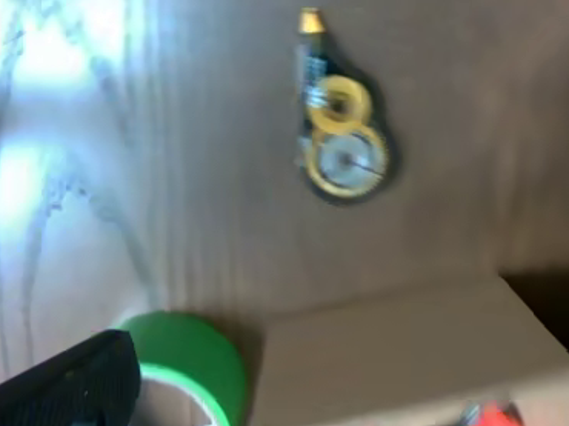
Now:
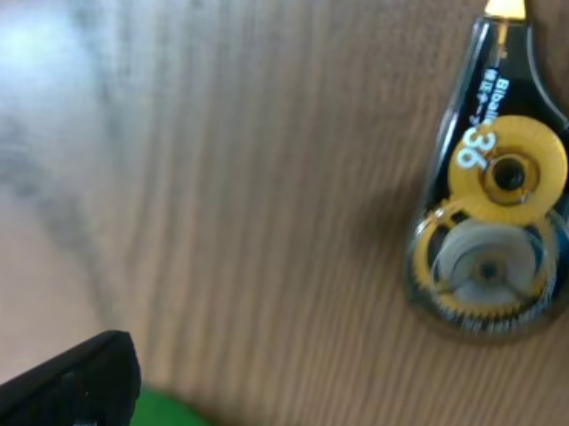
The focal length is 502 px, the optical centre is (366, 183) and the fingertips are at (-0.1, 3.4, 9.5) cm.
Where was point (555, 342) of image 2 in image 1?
[401, 192]
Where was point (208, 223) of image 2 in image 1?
[192, 182]
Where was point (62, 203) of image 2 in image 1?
[104, 194]
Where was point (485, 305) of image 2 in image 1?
[352, 181]
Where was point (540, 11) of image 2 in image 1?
[331, 27]
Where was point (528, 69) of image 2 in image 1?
[334, 54]
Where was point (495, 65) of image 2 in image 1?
[317, 54]
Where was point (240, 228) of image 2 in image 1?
[210, 180]
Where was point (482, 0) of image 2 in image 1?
[301, 29]
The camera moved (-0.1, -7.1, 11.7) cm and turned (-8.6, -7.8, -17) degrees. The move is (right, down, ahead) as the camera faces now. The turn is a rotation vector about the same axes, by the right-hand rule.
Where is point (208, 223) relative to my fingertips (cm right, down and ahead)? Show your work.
In image 1: (192, 182)
Lens distortion: small
With the camera's turn undone = (192, 182) rotated by (8.6, 7.8, 17) degrees = (281, 68)
Disparity in y = 68 − 223 = -155 px
Pixels from centre = 68 − 183 = -115 px
Depth = (focal length × move down − pixels from centre × move ahead) ÷ disparity = (502 × (-7.1) − (-115) × 11.7) ÷ (-155) = (-3564.2 − (-1345.5)) ÷ (-155) = -2218.7 ÷ (-155) = 14.3 cm
Right of the camera = (x − centre x) × depth ÷ focal length = (208 − 366) × 14.3 ÷ 502 = -4.5 cm
Down from the camera = (y − centre y) × depth ÷ focal length = (223 − 183) × 14.3 ÷ 502 = 1.1 cm
Offset = (right, down, depth) − fingertips = (-4.5, 1.1, 14.3) − (-0.1, 3.4, 9.5) = (-4.4, -2.3, 4.8) cm
Would the fingertips close on that exact spot? no
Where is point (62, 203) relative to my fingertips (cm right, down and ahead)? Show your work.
In image 1: (104, 194)
Lens distortion: small
With the camera's turn undone = (104, 194) rotated by (8.6, 7.8, 17) degrees = (200, 56)
Disparity in y = 56 − 203 = -147 px
Pixels from centre = 56 − 183 = -127 px
Depth = (focal length × move down − pixels from centre × move ahead) ÷ disparity = (502 × (-7.1) − (-127) × 11.7) ÷ (-147) = (-3564.2 − (-1485.9)) ÷ (-147) = -2078.3 ÷ (-147) = 14.1 cm
Right of the camera ≈ -8.7 cm
Down from the camera ≈ 0.6 cm
Offset = (right, down, depth) − fingertips = (-8.7, 0.6, 14.1) − (-0.1, 3.4, 9.5) = (-8.6, -2.8, 4.6) cm
Would the fingertips close on that exact spot? no
